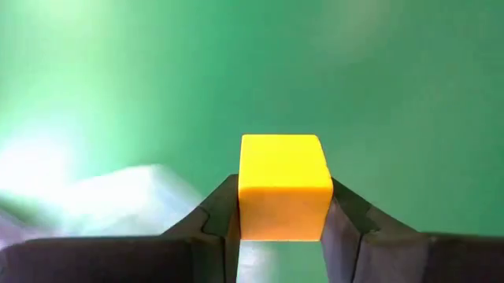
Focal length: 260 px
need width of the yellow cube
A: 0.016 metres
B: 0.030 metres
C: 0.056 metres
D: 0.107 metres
B: 0.030 metres
